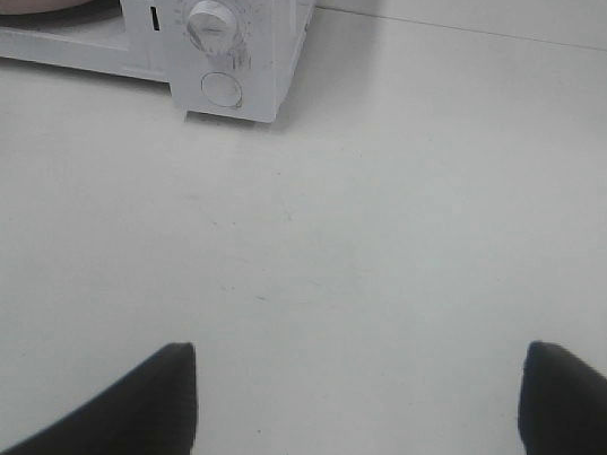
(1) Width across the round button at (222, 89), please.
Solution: 1.3 inches.
